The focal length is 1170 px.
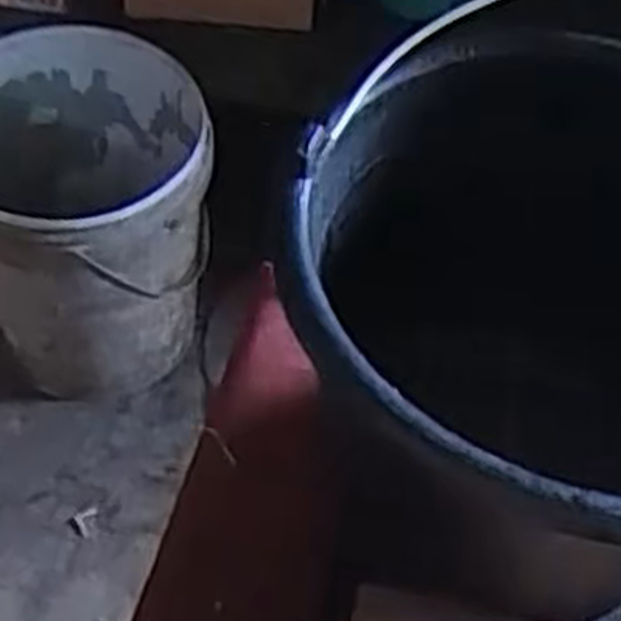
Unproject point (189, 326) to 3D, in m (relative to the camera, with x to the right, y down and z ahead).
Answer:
(-0.152, 0.020, 1.467)

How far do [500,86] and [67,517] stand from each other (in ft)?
3.127

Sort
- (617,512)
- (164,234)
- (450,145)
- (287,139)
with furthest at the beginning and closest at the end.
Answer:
(287,139) > (164,234) > (450,145) > (617,512)

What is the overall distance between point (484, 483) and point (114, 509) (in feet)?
3.320

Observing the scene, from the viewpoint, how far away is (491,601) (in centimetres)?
57.3

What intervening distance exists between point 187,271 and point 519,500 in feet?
3.163

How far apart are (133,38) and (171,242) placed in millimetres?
252

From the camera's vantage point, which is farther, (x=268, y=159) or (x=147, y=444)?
(x=268, y=159)

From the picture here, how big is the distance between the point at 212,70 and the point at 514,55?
0.963 meters

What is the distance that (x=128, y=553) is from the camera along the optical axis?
54.00 inches

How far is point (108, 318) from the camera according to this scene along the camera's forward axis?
1335 mm

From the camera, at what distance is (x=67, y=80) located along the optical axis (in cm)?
139.2

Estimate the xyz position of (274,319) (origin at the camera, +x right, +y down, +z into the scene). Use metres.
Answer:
(-0.023, 0.006, 0.746)

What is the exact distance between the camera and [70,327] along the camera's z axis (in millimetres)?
1328

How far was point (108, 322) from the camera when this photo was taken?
1339 mm

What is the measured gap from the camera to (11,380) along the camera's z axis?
1441 mm

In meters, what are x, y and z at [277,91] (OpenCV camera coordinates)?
(-0.042, -0.284, 1.523)

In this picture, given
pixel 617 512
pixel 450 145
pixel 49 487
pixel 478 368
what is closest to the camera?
pixel 617 512

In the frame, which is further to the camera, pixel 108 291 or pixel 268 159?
pixel 268 159

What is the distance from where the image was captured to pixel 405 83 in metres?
0.572

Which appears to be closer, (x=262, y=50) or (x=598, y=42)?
(x=598, y=42)

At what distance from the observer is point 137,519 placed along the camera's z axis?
138.8cm

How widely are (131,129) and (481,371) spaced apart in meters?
0.842
